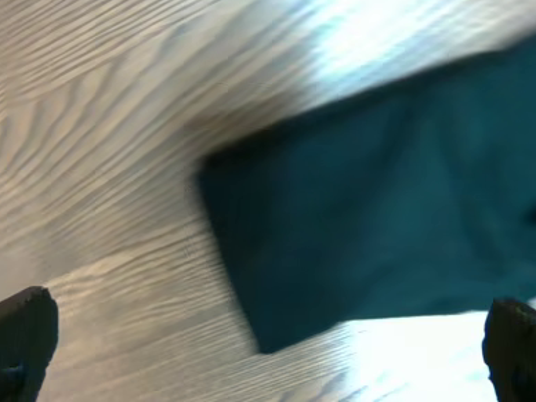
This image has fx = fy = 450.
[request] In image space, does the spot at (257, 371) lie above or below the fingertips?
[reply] below
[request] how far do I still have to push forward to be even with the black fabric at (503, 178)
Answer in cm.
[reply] 19.4 centimeters
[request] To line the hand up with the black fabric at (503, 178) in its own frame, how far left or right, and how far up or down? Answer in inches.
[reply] 6.1 inches right, 3.0 inches down
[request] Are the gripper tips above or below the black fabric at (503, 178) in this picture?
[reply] below
